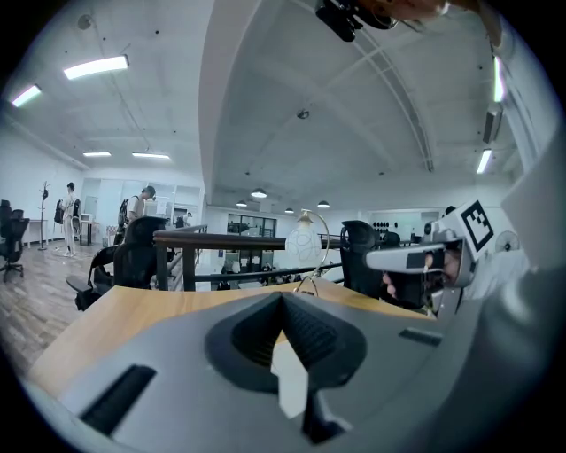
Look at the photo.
the surface at column 185, row 177 or the surface at column 201, row 158 farther away:
The surface at column 185, row 177
the surface at column 277, row 109 depth (from camera):
2.13 m
the surface at column 334, row 128 distance from viewpoint:
2.50 m
the surface at column 159, row 185 depth from viewpoint:
3.46 m
viewer distance to the surface at column 389, row 167:
3.53 m
